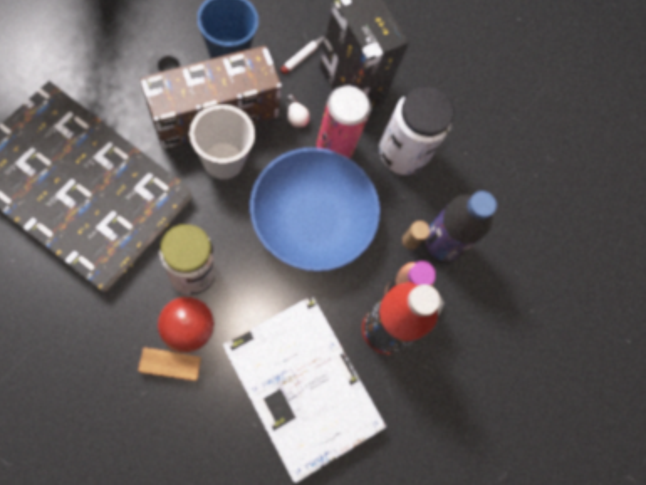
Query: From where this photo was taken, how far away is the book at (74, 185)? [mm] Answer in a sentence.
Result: The distance between the camera and the book at (74, 185) comes out to 868 mm.
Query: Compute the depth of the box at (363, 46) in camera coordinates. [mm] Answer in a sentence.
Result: The photo places the box at (363, 46) at a depth of 824 mm.
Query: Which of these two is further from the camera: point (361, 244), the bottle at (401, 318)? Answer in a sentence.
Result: Looking at point (361, 244) and the bottle at (401, 318), the one further back is point (361, 244).
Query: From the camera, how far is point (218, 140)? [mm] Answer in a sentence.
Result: The distance from the camera to point (218, 140) is 926 mm.
